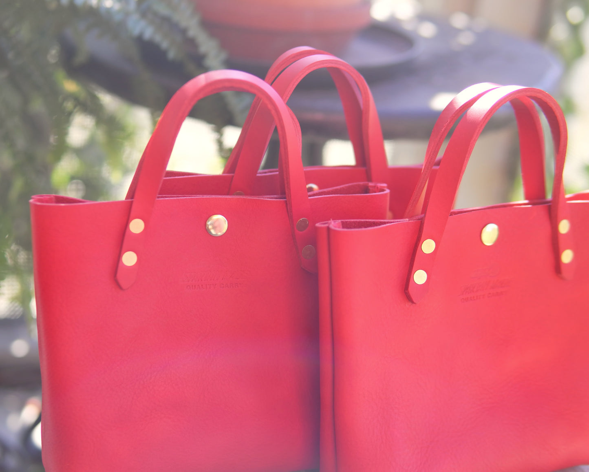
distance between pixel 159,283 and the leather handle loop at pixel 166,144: 11.1 cm
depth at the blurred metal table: 87.2 cm
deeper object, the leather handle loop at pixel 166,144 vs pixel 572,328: pixel 572,328
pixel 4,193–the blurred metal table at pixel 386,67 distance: 44.8 cm
